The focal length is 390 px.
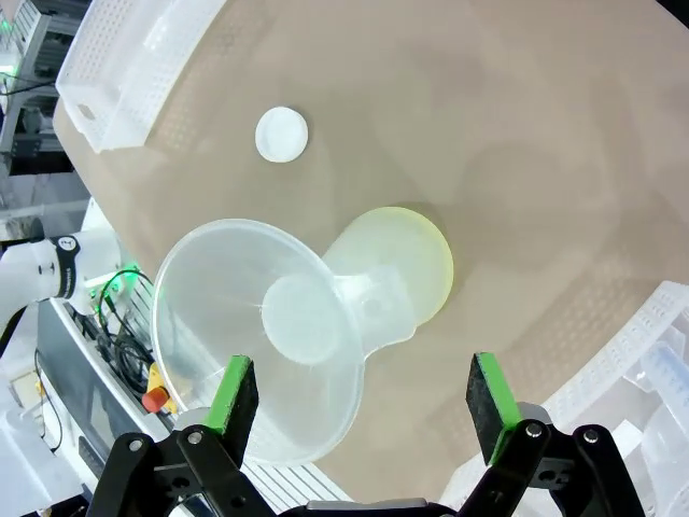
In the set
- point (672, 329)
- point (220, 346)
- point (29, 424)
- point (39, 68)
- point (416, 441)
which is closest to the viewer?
point (220, 346)

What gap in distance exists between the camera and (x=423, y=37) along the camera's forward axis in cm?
29.6

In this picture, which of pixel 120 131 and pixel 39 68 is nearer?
pixel 120 131

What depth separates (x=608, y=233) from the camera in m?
0.262

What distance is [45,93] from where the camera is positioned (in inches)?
44.76

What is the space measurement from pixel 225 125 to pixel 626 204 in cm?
39.5

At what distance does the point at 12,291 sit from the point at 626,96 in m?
0.841

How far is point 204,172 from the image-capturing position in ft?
1.352

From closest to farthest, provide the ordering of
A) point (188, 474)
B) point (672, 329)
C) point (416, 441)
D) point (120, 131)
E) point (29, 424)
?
1. point (188, 474)
2. point (672, 329)
3. point (416, 441)
4. point (120, 131)
5. point (29, 424)

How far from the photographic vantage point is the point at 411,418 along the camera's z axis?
13.95 inches

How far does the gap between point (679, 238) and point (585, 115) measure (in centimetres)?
12.9

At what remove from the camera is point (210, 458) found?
8.2 cm

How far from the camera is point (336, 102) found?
0.338 metres

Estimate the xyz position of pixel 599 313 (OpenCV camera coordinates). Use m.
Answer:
(0.208, 0.041, 0.273)

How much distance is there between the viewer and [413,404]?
13.83 inches

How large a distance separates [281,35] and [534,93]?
0.253m

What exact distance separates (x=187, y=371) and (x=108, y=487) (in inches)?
3.85

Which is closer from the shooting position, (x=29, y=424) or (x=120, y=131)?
(x=120, y=131)

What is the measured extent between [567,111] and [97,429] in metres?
1.128

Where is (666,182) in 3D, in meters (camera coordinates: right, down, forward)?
(0.258, -0.066, 0.233)

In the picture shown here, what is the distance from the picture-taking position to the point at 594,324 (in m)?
0.275

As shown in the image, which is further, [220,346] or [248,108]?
[248,108]

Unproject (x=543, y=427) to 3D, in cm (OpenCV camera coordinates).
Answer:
(5.3, 4.4, 9.0)
